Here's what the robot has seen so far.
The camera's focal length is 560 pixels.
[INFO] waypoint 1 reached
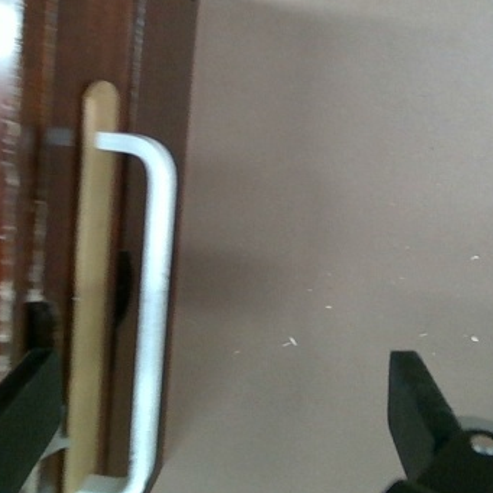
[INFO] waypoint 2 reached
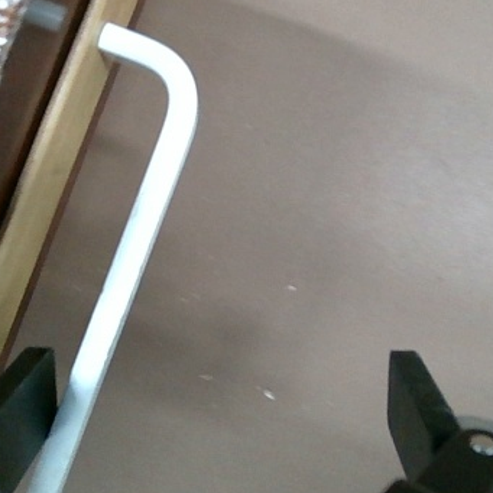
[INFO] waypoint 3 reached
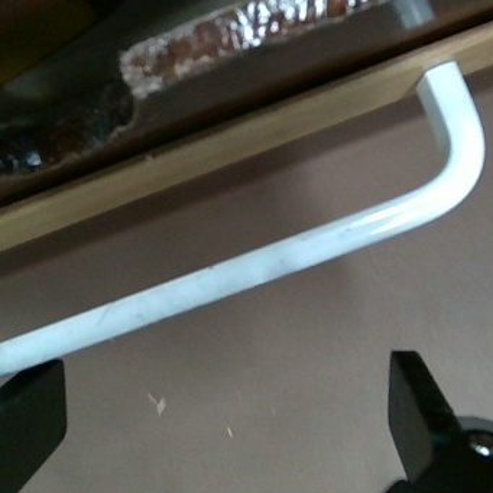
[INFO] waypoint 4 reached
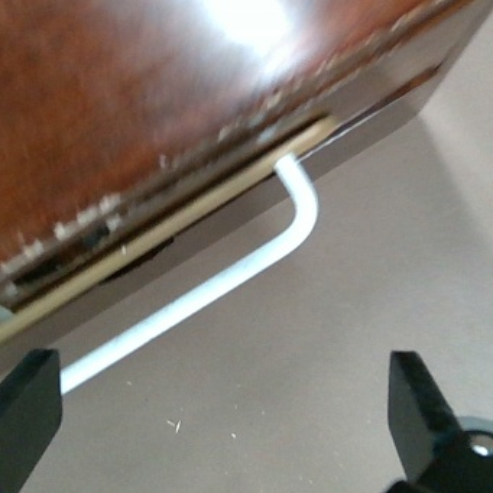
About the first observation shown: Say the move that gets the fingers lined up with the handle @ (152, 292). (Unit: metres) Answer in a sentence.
The offset is 0.033 meters left and 0.006 meters up.
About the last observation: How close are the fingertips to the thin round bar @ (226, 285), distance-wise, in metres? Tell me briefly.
Around 0.041 meters to the thin round bar @ (226, 285).
